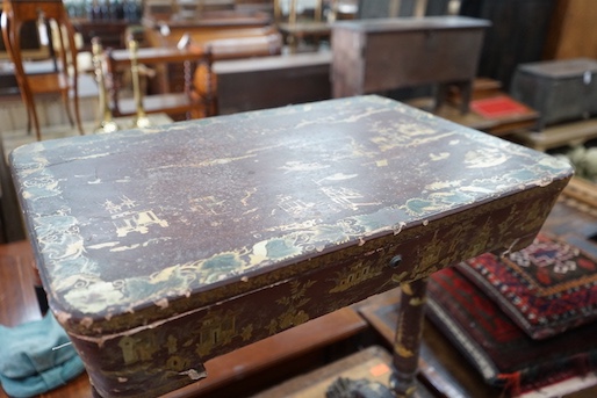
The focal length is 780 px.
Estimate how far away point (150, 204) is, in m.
1.569
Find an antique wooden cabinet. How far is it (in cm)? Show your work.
Position in the image: (404, 52)
Edge pixels: (332, 62), (481, 43)
Size in the image = √((481 − 332)² + (62 − 43)²) = 150 px
Actual size ≈ 55.9 cm
Distance = focal length × actual size ÷ size in the image = 780 × 55.9 ÷ 150 = 290.7 cm
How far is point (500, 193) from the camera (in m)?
1.624
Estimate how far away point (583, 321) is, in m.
2.052
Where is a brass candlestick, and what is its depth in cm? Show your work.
Position in the image: (101, 86)
Edge pixels: (95, 37), (107, 131)
Size in the image = √((107 − 95)² + (131 − 37)²) = 95 px
Actual size ≈ 28.4 cm
Distance = focal length × actual size ÷ size in the image = 780 × 28.4 ÷ 95 = 233.2 cm
